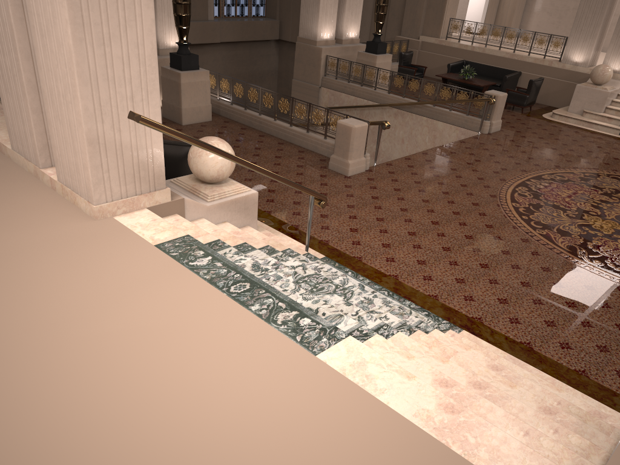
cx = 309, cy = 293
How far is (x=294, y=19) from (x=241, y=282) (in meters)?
19.7

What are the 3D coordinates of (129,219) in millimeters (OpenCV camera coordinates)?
(-1566, -643, 4622)

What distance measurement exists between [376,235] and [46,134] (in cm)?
396

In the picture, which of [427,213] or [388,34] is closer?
[427,213]

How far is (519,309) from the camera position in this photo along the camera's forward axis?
5.76m

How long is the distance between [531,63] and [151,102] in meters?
13.8

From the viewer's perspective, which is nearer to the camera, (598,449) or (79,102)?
(598,449)

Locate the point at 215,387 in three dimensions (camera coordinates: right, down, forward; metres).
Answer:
(-0.53, 0.52, 2.97)

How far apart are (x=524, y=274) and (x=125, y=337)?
16.1 ft

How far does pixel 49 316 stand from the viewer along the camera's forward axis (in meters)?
3.38

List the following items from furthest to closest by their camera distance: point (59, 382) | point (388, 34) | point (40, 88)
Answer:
point (388, 34) → point (40, 88) → point (59, 382)

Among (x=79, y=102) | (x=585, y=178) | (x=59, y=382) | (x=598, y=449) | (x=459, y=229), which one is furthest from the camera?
(x=585, y=178)

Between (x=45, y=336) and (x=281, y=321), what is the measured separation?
4.74ft

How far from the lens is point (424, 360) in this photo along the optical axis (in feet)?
12.3

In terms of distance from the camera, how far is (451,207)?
8.03 metres

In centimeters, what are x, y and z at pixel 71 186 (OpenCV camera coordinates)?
(-211, -94, 471)

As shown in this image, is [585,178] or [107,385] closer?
[107,385]

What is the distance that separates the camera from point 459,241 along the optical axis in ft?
23.1

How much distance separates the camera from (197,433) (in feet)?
8.78

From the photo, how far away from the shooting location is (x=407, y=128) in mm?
13027

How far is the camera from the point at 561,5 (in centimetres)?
1900

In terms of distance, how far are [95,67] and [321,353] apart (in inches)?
109

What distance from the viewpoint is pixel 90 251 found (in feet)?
13.5
